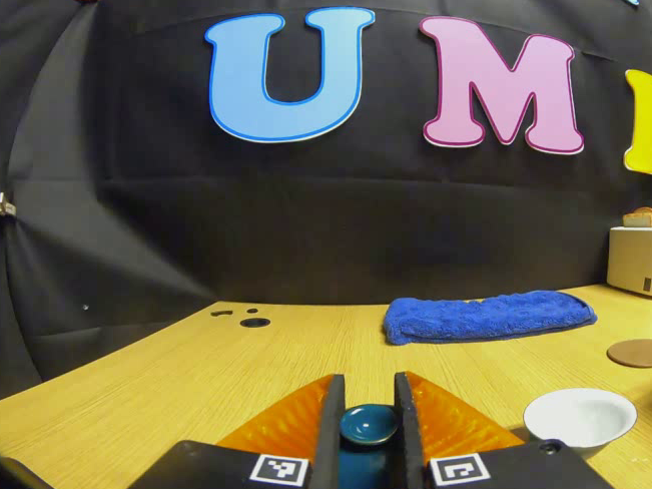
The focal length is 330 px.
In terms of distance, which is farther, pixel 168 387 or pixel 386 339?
pixel 386 339

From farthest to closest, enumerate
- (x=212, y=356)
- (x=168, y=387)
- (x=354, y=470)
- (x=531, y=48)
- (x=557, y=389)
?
(x=531, y=48), (x=212, y=356), (x=168, y=387), (x=557, y=389), (x=354, y=470)

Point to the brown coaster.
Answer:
[641,353]

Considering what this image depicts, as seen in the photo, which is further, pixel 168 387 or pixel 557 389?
pixel 168 387

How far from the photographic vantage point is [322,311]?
2.186 feet

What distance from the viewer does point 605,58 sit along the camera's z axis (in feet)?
1.389

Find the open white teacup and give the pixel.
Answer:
[580, 418]

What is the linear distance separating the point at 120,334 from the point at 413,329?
24.01 inches

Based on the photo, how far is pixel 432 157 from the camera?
57.2 centimetres

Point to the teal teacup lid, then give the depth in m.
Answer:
[370,425], 0.112 m

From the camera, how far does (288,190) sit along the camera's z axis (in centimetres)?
61.1

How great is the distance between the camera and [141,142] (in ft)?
1.890

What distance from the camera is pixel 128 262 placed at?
2.052ft

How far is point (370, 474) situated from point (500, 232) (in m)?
0.633

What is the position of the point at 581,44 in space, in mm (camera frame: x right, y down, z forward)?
(573, -537, 432)

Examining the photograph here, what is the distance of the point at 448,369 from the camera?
35.8 cm

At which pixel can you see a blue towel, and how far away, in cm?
[490, 315], 48.0 cm

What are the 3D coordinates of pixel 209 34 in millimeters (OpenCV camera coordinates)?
(-263, -477, 503)

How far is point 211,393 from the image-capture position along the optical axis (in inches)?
11.89

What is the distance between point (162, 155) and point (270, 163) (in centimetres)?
23.7

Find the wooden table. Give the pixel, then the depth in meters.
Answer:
[178,383], 0.315 meters

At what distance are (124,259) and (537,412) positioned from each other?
0.753m
